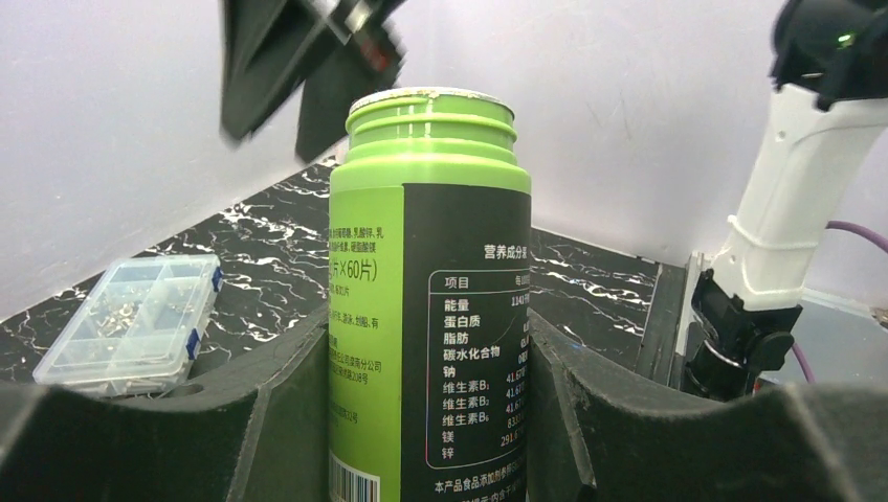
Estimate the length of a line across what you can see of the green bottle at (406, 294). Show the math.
Actual span: about 4.5 cm
Edges: (330, 294), (529, 294)
Span in the image = 529 - 330 = 199 px
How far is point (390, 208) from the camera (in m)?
0.092
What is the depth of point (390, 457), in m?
0.094
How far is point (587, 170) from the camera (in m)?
0.763
